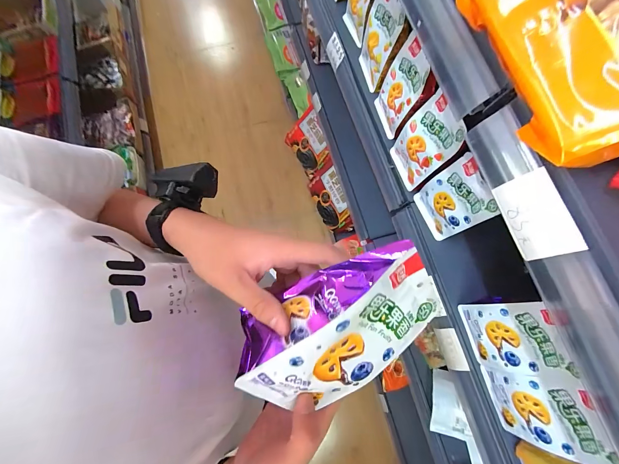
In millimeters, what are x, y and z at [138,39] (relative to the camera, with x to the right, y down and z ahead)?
(-1178, -1330, 1871)

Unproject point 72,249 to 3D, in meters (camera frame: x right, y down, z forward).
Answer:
(-0.153, 0.012, 0.176)

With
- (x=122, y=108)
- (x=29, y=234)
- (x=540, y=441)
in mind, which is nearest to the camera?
(x=29, y=234)

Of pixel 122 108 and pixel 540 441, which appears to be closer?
pixel 540 441

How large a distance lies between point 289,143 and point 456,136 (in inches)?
42.19

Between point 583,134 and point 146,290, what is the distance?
0.33 meters

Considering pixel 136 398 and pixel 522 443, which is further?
pixel 522 443

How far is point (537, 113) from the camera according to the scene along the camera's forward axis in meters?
0.20

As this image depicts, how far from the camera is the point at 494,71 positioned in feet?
0.77

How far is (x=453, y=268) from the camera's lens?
494mm

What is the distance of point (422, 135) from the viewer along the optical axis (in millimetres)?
445

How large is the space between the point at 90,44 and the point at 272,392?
2117mm

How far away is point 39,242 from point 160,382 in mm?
119

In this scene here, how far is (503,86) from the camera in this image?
23.6 cm

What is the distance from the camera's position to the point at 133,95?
58.04 inches

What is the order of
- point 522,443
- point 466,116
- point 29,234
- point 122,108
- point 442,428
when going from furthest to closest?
point 122,108
point 442,428
point 522,443
point 466,116
point 29,234

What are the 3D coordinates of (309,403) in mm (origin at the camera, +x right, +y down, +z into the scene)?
(0, 134, 211)

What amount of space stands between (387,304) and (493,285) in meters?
0.34

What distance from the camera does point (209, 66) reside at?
231.3cm

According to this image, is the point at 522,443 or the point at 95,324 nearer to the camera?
the point at 95,324

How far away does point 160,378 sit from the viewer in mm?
195

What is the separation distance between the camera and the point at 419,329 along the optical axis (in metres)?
0.23
